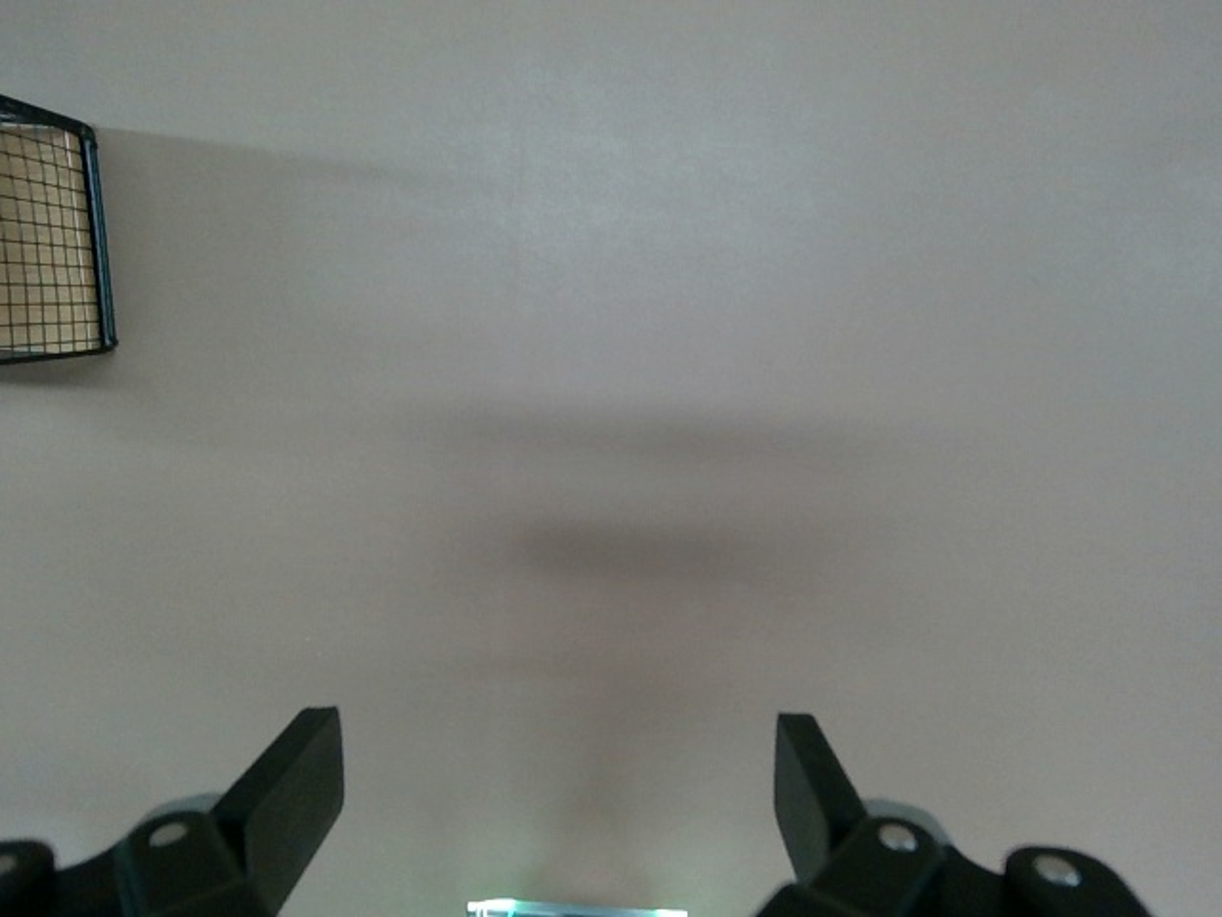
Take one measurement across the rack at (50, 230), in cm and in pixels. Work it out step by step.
Real size ≈ 16.3 cm
Edge pixels: (58, 115), (58, 358)
Size in the image = 358 - 115 = 243 px
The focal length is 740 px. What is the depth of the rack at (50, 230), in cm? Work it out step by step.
Depth = focal length * real size / size in the image = 740 * 16.3 / 243 = 49.6 cm
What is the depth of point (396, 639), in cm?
60.0
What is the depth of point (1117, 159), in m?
0.509
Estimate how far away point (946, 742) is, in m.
0.611
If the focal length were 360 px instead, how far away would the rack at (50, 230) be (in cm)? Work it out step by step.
Depth = focal length * real size / size in the image = 360 * 16.3 / 243 = 24.1 cm
